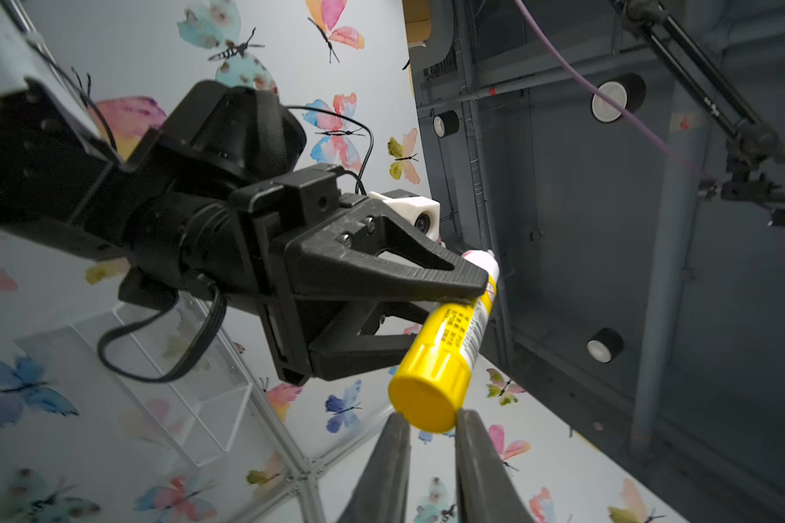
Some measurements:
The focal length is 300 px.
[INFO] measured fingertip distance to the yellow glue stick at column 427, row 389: 0.6 in.
